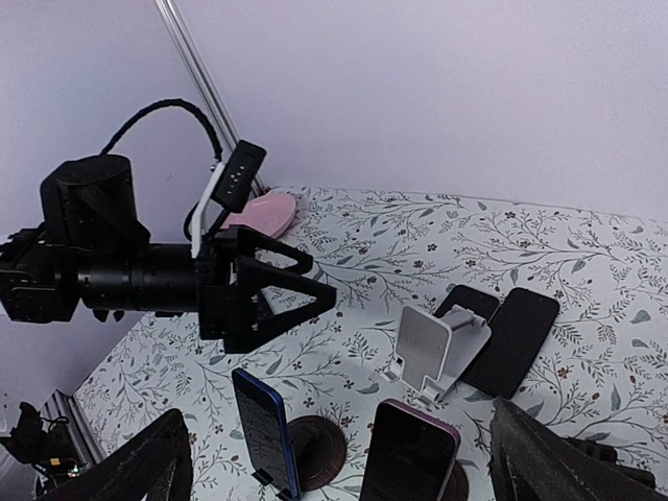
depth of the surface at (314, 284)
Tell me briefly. Roughly 0.257m from the viewpoint.
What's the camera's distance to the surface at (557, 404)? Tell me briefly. Looks like 0.295m.
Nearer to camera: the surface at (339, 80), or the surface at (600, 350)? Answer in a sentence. That would be the surface at (600, 350).
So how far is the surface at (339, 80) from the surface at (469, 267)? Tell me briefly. About 0.396m, straight-line.
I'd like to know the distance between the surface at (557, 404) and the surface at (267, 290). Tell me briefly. About 0.472m.
